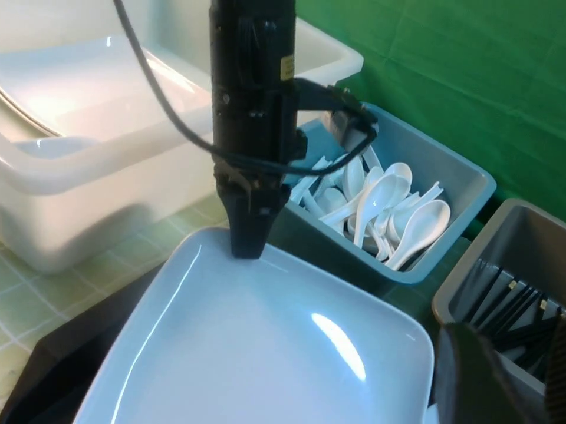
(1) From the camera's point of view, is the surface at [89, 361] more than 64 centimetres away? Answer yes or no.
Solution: no
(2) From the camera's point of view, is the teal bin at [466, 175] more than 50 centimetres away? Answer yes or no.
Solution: yes
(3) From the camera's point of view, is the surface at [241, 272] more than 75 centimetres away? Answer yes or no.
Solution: no
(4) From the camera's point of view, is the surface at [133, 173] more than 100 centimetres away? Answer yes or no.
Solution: no
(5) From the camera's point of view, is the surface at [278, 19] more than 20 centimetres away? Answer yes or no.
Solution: yes
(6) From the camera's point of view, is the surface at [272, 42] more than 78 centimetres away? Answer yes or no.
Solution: no
